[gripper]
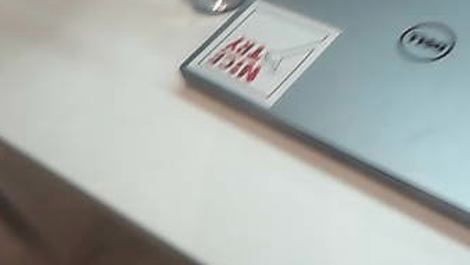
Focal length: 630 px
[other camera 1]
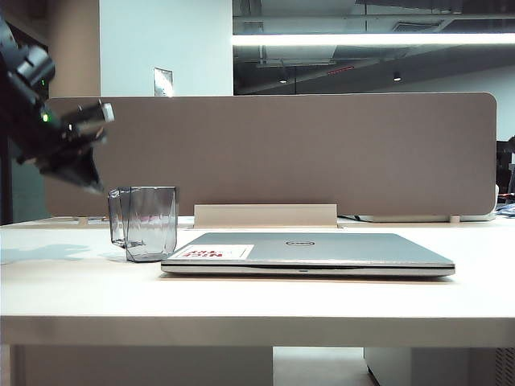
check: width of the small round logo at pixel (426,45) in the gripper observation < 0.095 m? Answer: yep
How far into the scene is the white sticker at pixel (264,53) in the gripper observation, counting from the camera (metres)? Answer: 0.502 m
